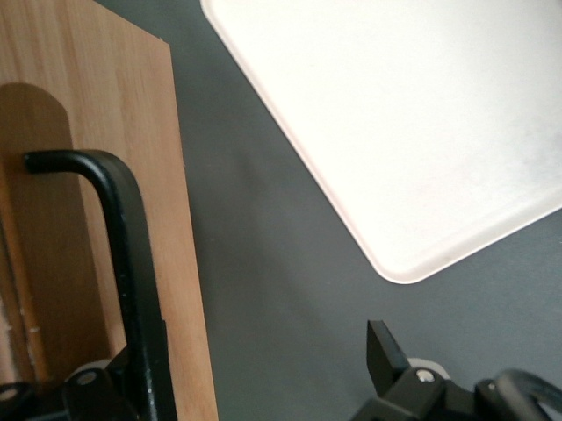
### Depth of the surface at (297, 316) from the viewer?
About 15.9 inches

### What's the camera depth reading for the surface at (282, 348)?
About 16.4 inches

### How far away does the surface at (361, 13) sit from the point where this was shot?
About 12.8 inches

